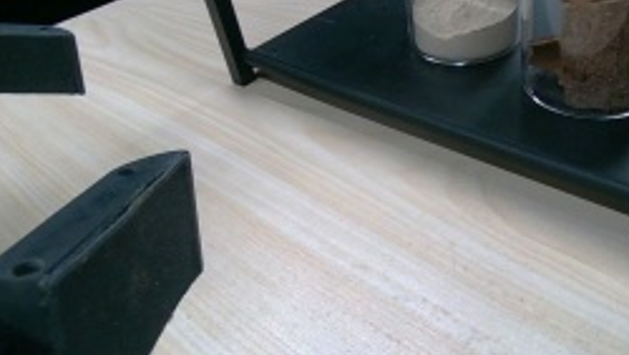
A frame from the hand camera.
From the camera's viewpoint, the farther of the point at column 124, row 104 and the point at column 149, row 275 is the point at column 124, row 104.
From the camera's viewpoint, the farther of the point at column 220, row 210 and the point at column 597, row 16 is the point at column 220, row 210.
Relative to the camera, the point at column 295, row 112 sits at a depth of 11.0 inches.
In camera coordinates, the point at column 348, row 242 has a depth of 8.0 inches.
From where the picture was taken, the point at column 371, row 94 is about 9.9 inches away.
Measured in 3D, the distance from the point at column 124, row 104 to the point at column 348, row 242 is 7.0 inches.
